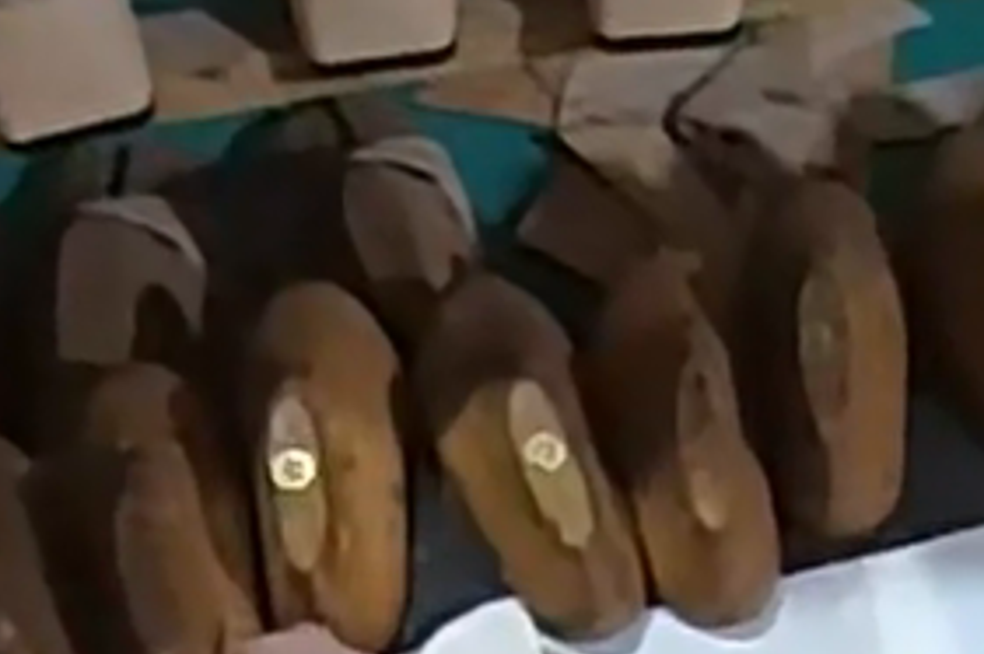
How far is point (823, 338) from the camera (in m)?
0.679
